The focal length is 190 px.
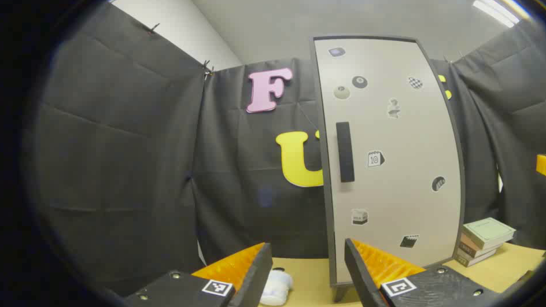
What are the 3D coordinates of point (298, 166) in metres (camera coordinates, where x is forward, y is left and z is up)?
(0.927, -0.129, -0.074)

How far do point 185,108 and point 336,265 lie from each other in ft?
3.884

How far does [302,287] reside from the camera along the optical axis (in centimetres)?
54.3

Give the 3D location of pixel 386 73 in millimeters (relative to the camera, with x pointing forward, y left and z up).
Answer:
(395, -301, 254)

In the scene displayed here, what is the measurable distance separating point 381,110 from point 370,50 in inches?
9.77

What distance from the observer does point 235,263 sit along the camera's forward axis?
0.109 m

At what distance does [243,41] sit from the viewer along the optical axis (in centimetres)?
229.4

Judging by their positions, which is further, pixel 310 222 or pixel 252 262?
pixel 310 222

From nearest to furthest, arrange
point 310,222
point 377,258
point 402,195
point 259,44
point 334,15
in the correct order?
point 377,258, point 402,195, point 310,222, point 334,15, point 259,44

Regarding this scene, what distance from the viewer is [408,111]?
360 mm

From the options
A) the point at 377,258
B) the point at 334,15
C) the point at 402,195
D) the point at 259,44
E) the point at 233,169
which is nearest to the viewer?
the point at 377,258

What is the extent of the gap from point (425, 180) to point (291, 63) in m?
1.154

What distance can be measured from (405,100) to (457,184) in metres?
0.286

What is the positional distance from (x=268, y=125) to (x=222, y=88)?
1.598 ft

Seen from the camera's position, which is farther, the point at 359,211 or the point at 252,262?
the point at 359,211

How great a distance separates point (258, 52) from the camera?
256.4 cm

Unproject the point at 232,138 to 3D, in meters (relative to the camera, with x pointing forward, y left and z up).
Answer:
(1.078, 0.241, 0.099)

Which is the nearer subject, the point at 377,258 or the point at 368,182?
the point at 377,258

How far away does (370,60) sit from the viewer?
0.417 m

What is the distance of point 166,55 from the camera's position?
2.906 feet

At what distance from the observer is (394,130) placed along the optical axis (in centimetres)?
36.5

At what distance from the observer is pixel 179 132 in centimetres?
99.9

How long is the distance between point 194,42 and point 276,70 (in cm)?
131.7
